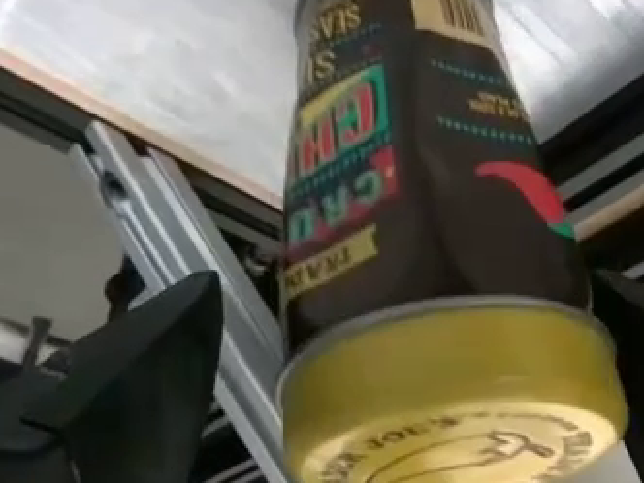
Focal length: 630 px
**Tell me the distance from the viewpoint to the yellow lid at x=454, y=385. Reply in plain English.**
The distance from the camera to the yellow lid at x=454, y=385 is 3.0 in.

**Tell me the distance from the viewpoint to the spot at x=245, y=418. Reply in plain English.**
The distance from the camera to the spot at x=245, y=418 is 7.4 in.

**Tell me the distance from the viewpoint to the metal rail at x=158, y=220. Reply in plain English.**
The distance from the camera to the metal rail at x=158, y=220 is 7.6 in.

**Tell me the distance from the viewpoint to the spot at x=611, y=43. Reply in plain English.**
The distance from the camera to the spot at x=611, y=43 is 6.6 in.

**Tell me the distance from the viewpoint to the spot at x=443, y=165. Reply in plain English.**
The distance from the camera to the spot at x=443, y=165 is 3.8 in.

